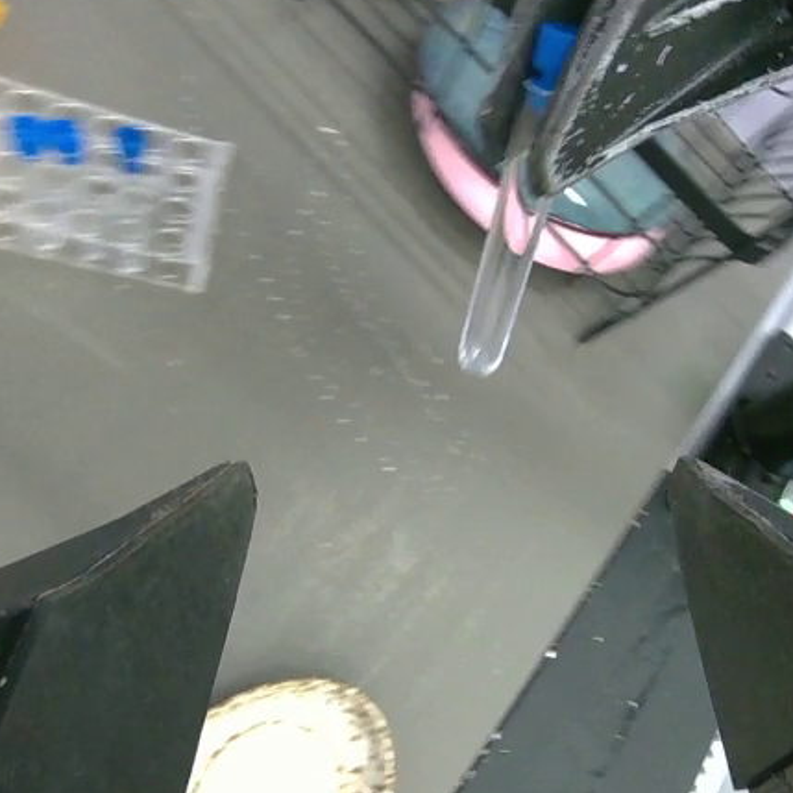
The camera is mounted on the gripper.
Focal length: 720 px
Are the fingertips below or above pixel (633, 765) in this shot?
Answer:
above
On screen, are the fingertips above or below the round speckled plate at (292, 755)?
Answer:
above
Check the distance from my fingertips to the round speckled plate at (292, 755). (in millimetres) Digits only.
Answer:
240
